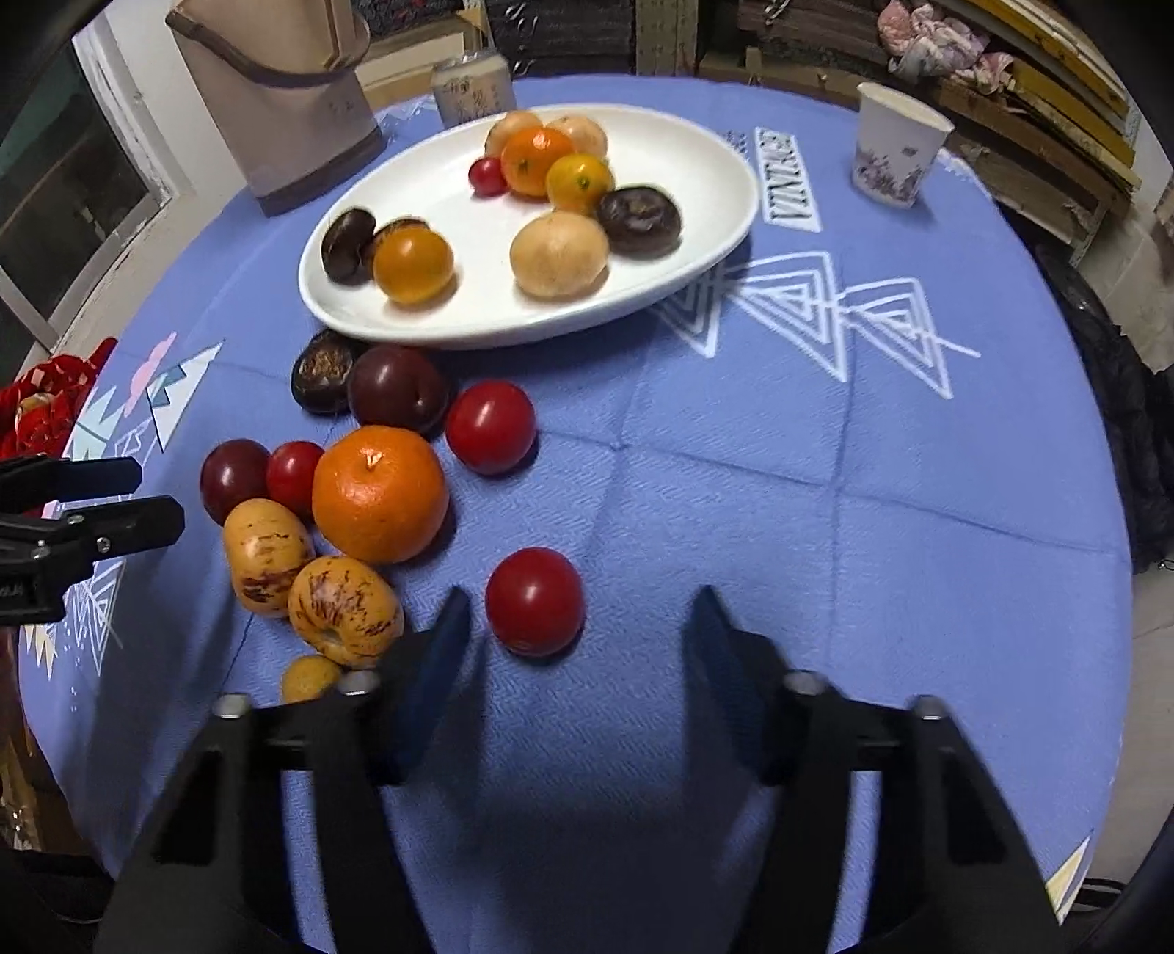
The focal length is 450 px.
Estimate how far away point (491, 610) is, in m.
0.125
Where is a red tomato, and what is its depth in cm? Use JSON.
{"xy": [535, 601], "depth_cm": 12.1}
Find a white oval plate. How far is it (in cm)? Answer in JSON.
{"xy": [704, 169], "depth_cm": 21.6}
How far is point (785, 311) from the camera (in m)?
0.186
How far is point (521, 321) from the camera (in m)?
0.147
